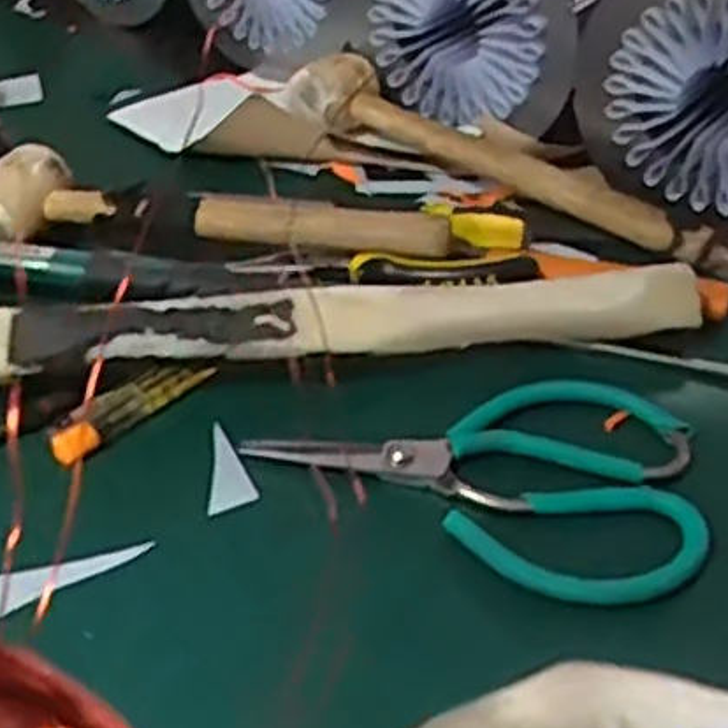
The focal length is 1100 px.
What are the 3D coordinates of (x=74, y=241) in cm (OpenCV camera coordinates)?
(-15.3, -6.5, 57.2)

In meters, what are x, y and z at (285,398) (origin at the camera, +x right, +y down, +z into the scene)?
(-0.036, 0.016, 0.501)

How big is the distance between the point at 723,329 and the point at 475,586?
0.199m

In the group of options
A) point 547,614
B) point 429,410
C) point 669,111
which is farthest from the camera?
point 669,111

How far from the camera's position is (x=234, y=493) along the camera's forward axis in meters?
0.460

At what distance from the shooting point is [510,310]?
510mm

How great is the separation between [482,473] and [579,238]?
0.657 feet

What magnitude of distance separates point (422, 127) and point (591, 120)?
0.319 feet

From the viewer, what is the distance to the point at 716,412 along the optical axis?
50.0 cm

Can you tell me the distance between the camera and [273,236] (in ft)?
1.842

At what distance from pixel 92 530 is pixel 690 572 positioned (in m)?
0.234

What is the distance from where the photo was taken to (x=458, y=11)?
0.633m

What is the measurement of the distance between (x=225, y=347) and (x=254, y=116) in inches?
8.63

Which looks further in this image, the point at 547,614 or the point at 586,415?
the point at 586,415

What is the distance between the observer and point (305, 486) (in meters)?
0.461

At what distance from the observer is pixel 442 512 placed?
445mm

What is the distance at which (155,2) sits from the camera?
81.4 cm

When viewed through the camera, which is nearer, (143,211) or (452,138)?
(143,211)

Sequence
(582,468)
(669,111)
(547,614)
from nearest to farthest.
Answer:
1. (547,614)
2. (582,468)
3. (669,111)

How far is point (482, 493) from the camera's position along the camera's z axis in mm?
455

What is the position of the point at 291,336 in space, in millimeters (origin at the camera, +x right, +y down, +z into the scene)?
(-33, -12, 488)

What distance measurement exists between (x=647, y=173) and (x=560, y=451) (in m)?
0.213

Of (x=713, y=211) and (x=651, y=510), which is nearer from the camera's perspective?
(x=651, y=510)
